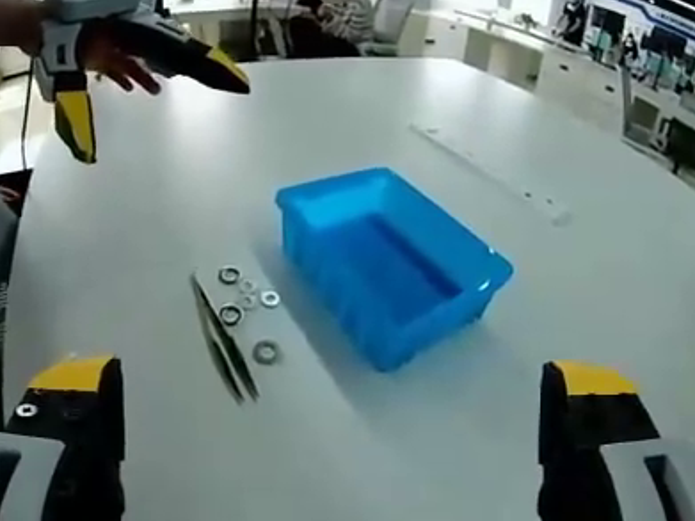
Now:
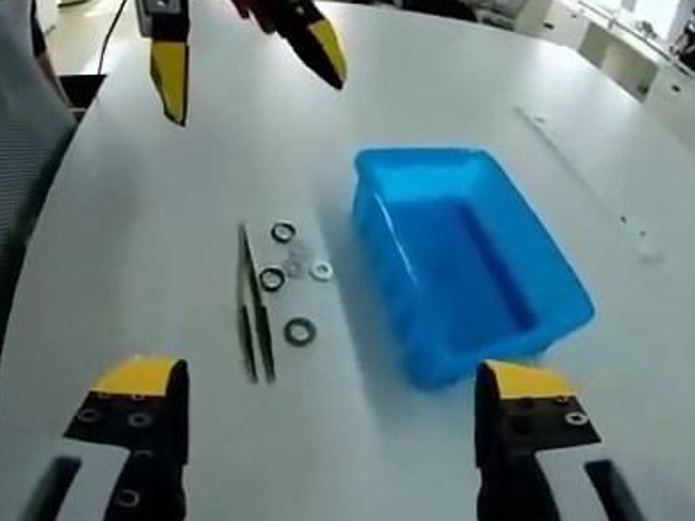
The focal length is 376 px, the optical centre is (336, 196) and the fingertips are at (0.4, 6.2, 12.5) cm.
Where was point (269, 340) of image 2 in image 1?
[243, 365]
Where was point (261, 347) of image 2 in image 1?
[238, 372]
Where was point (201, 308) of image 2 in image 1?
[174, 347]
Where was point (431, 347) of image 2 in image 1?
[378, 330]
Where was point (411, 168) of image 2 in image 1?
[325, 196]
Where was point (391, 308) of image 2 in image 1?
[338, 314]
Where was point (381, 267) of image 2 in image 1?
[319, 283]
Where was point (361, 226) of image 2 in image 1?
[294, 255]
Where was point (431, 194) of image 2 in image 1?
[348, 215]
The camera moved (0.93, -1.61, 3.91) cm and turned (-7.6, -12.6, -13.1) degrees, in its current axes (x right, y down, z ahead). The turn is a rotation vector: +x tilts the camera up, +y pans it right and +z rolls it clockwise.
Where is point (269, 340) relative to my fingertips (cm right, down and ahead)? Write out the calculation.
Match in image 1: (243, 365)
Lens distortion: too large to triangulate
Depth by eye ~ 20.9 cm
Right of the camera ~ -4.0 cm
Down from the camera ~ 8.5 cm
Offset = (right, down, depth) - fingertips = (-4.0, 8.5, 20.9) - (0.4, 6.2, 12.5) = (-4.4, 2.3, 8.4) cm
Between the fingers? no
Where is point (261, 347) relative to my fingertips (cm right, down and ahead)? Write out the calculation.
Match in image 1: (238, 372)
Lens distortion: too large to triangulate
Depth by eye ~ 20.5 cm
Right of the camera ~ -4.4 cm
Down from the camera ~ 8.8 cm
Offset = (right, down, depth) - fingertips = (-4.4, 8.8, 20.5) - (0.4, 6.2, 12.5) = (-4.8, 2.6, 8.0) cm
Between the fingers? no
